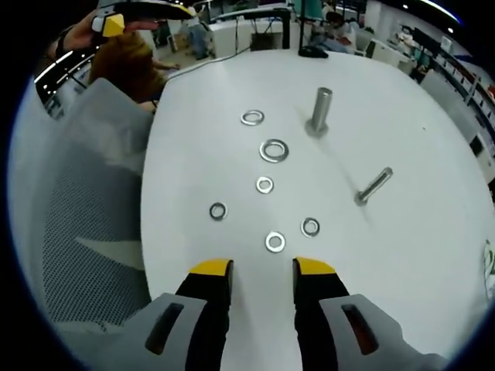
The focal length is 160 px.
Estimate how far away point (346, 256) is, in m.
0.130
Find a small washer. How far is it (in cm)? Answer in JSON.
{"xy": [274, 235], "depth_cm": 14.8}
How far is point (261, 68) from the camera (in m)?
0.327
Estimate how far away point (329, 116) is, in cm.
22.2
